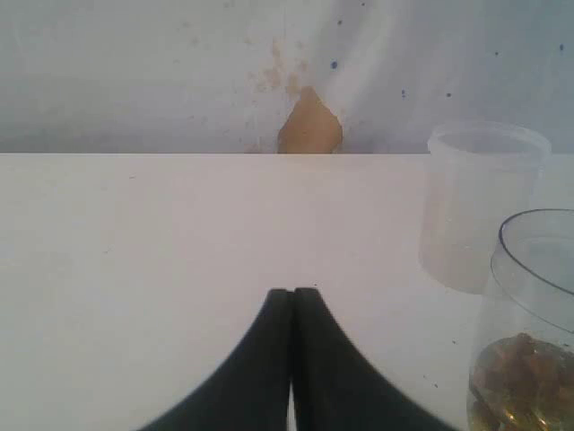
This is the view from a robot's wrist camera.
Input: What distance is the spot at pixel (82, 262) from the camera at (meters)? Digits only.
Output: 0.46
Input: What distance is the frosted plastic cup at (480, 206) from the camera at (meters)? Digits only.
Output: 0.38
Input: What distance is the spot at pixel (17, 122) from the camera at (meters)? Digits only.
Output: 0.71
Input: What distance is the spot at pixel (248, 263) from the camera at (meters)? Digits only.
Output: 0.45
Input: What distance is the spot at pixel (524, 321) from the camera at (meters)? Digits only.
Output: 0.23
